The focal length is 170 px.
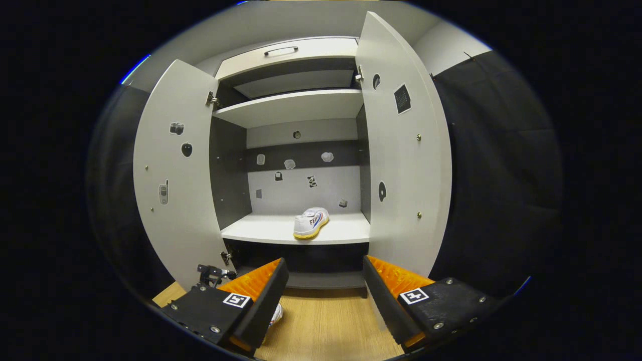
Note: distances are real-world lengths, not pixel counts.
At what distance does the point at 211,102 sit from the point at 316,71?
1.295 feet

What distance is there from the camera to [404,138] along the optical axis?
190mm

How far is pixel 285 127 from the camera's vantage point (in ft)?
2.176

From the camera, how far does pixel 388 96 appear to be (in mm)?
208

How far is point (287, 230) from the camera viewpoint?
0.500 meters

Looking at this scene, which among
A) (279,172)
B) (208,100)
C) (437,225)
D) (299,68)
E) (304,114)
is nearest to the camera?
(437,225)

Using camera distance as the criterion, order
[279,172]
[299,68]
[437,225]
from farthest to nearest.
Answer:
[279,172] > [299,68] > [437,225]

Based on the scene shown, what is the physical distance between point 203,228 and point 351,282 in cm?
53.0

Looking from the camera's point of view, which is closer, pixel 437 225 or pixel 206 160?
pixel 437 225

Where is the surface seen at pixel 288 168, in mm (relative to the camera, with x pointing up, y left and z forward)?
(80, 144, 685)

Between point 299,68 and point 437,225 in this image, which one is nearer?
point 437,225

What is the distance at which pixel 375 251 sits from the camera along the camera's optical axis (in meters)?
0.352

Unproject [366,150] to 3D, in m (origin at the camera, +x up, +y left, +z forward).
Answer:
(0.127, -0.146, 0.501)

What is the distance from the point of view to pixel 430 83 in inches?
4.21

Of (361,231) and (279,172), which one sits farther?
(279,172)

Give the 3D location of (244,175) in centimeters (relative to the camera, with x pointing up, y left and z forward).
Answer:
(4.6, 34.4, 65.2)

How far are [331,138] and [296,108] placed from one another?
22.4 centimetres

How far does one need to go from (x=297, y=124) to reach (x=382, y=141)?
1.620 feet

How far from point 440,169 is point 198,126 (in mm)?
545

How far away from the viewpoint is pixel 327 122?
656mm

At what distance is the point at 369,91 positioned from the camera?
29.7 cm

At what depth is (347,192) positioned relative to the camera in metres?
0.691

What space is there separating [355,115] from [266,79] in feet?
1.336
